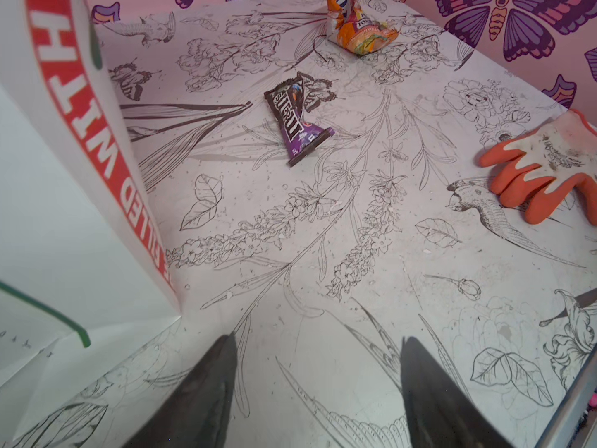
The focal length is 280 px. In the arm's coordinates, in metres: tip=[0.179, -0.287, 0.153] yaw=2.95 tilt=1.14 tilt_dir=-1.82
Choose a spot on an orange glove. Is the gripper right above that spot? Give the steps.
Orange glove: pixel (552, 157)
Where the gripper would land: (293, 393)
Offset right in the image ~ 0.323 m
Offset up in the image ~ 0.242 m
Image right, in the arm's axes = (cos(yaw), sin(yaw)) = (cos(2.95), sin(2.95)) = (-0.982, 0.190)
Image up, in the arm's axes = (-sin(yaw), cos(yaw)) = (-0.190, -0.982)
Move = offset right * image right + offset up * image up = 0.323 * (-0.982, 0.190) + 0.242 * (-0.190, -0.982) = (-0.363, -0.176) m
Target = tip + move = (0.179, -0.287) + (-0.363, -0.176) = (-0.184, -0.463) m
Length of the move = sqrt((-0.363)**2 + (-0.176)**2) = 0.403 m
Lined up (within 0.02 m)? 0.403 >= 0.02, so no
